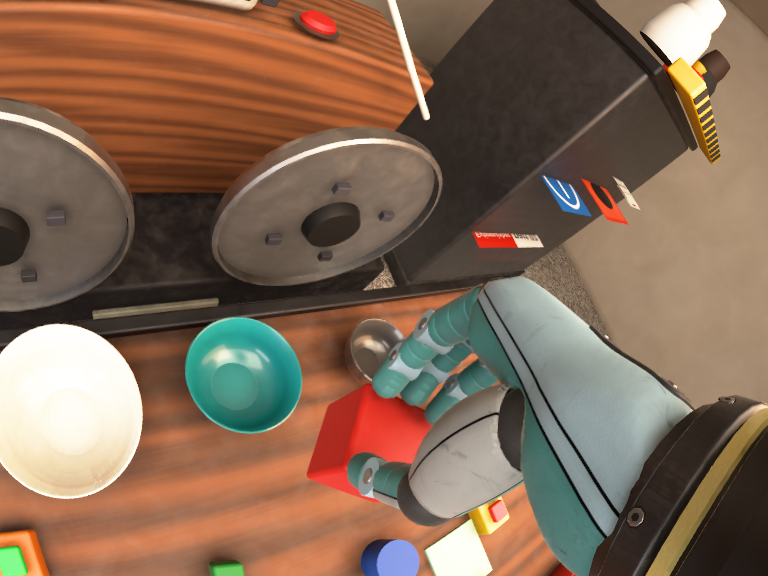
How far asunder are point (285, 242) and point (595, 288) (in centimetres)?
306.4

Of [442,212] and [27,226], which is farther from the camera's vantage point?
[442,212]

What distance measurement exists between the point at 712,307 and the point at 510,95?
242.9cm

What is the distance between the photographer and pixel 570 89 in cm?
111.4

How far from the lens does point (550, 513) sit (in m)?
0.069

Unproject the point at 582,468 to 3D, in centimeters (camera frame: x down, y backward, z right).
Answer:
(3.5, -6.4, 3.8)

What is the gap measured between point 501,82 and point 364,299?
1.192 metres

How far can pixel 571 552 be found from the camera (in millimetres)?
62

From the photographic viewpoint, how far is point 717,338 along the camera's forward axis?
7.472 ft

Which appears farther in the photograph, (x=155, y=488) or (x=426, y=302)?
(x=426, y=302)

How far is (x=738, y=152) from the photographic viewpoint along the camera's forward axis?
2001 mm

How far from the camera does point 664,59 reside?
1.068 meters

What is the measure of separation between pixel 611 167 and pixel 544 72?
544 millimetres

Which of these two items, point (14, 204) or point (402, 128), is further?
point (402, 128)

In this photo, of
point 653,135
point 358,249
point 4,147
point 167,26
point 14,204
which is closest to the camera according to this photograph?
point 4,147

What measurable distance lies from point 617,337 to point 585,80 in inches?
100.56

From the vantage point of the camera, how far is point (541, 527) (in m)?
0.073

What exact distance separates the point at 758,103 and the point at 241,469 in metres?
3.605

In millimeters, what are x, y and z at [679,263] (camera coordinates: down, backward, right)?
(-191, -2501, 2298)

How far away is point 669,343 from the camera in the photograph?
2.598 m

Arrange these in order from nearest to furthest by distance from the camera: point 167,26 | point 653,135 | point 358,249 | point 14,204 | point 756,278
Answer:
point 14,204 < point 167,26 < point 358,249 < point 653,135 < point 756,278

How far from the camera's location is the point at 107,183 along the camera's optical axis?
446 millimetres

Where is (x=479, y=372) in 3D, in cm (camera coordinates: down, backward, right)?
(4.2, -19.0, 4.7)
